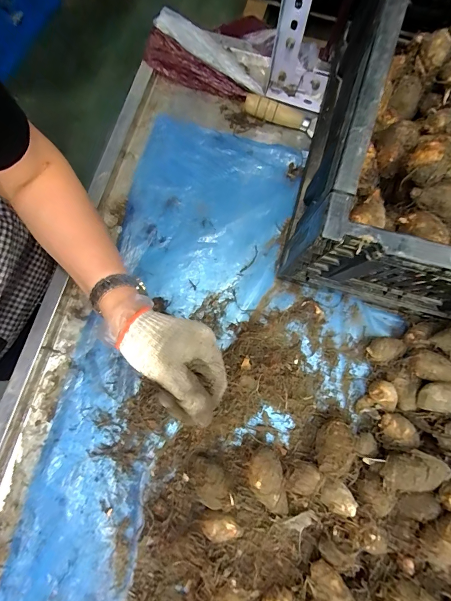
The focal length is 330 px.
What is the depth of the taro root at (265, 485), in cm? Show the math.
Edge pixels: (265, 447), (276, 514)
True size ≈ 7.8 cm
Size in pixels = sqrt((276 - 265)^2 + (514 - 447)^2) = 68 px
Distance = focal length * true size / size in pixels = 330 * 7.8 / 68 = 37.9 cm
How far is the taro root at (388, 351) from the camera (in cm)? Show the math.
Edge pixels: (365, 349), (406, 349)
True size ≈ 5.2 cm
Size in pixels = 406 - 365 = 41 px
Distance = focal length * true size / size in pixels = 330 * 5.2 / 41 = 41.9 cm
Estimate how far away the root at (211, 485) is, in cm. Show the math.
Edge pixels: (210, 457), (210, 509)
True size ≈ 6.0 cm
Size in pixels = 509 - 457 = 52 px
Distance = focal length * true size / size in pixels = 330 * 6.0 / 52 = 38.1 cm
